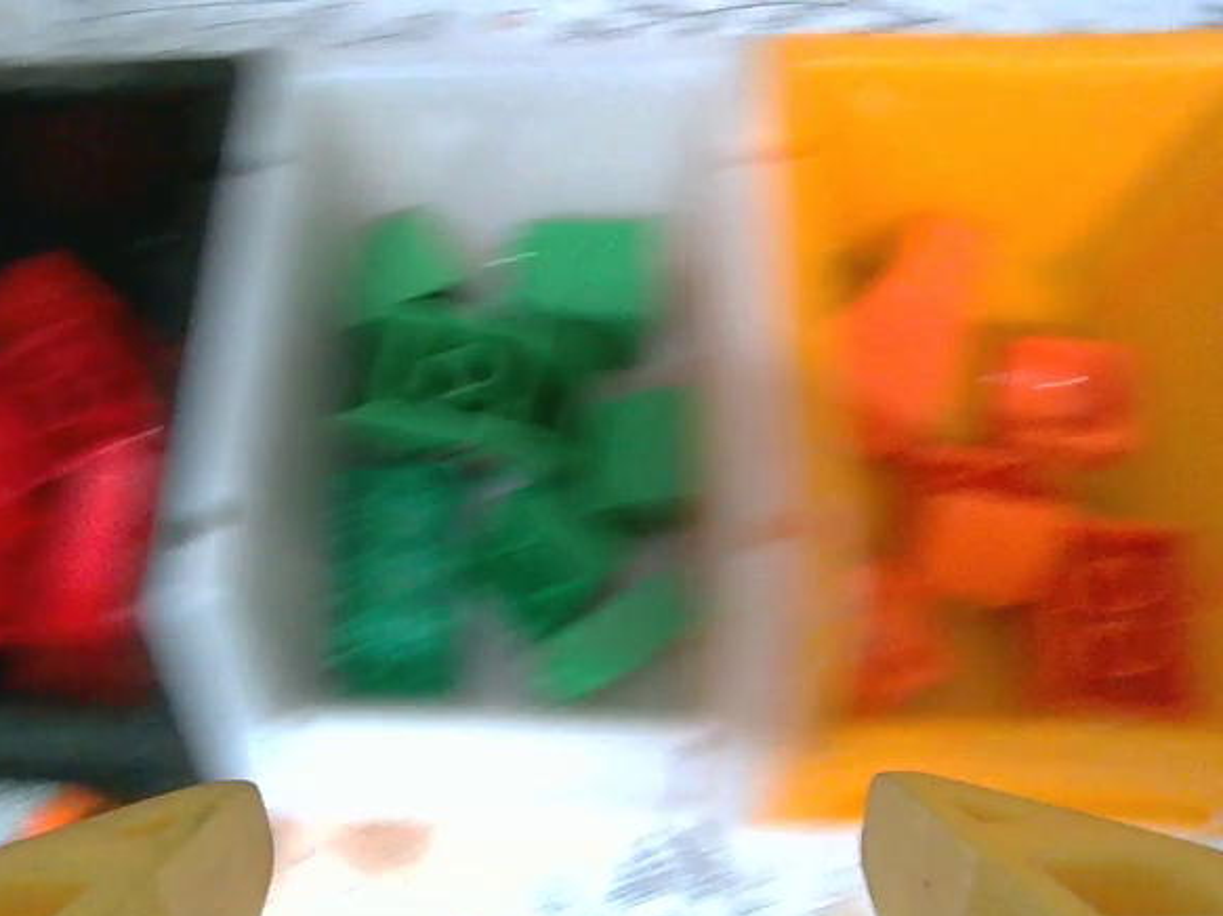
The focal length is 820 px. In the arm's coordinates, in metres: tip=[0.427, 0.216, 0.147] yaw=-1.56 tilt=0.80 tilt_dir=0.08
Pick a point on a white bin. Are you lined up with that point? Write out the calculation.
White bin: at (509, 736)
Spot straight below the gripper: (595, 812)
Offset right in the image ≈ -0.018 m
Offset up in the image ≈ 0.016 m
Image right, in the arm's axes = (cos(yaw), sin(yaw)) = (cos(-1.56), sin(-1.56)) = (0.011, -1.000)
Image up, in the arm's axes = (-sin(yaw), cos(yaw)) = (1.000, 0.011)
Move = offset right · image right + offset up · image up = -0.018 · (0.011, -1.000) + 0.016 · (1.000, 0.011) = (0.016, 0.018) m
New position = tip + move = (0.427, 0.216) + (0.016, 0.018) = (0.443, 0.234) m
Distance to move = √(0.016² + 0.018²) = 0.024 m
Lined up (within 0.02 m)? 0.024 ≥ 0.02, so no
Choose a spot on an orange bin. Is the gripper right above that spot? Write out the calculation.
Orange bin: at (1161, 169)
Spot straight below the gripper: (595, 812)
Offset right in the image ≈ 0.148 m
Offset up in the image ≈ 0.147 m
Image right, in the arm's axes = (cos(yaw), sin(yaw)) = (cos(-1.56), sin(-1.56)) = (0.011, -1.000)
Image up, in the arm's axes = (-sin(yaw), cos(yaw)) = (1.000, 0.011)
Move = offset right · image right + offset up · image up = 0.148 · (0.011, -1.000) + 0.147 · (1.000, 0.011) = (0.149, -0.146) m
New position = tip + move = (0.427, 0.216) + (0.149, -0.146) = (0.576, 0.070) m
Distance to move = √(0.149² + (-0.146)²) = 0.209 m
Lined up (within 0.02 m)? 0.209 ≥ 0.02, so no
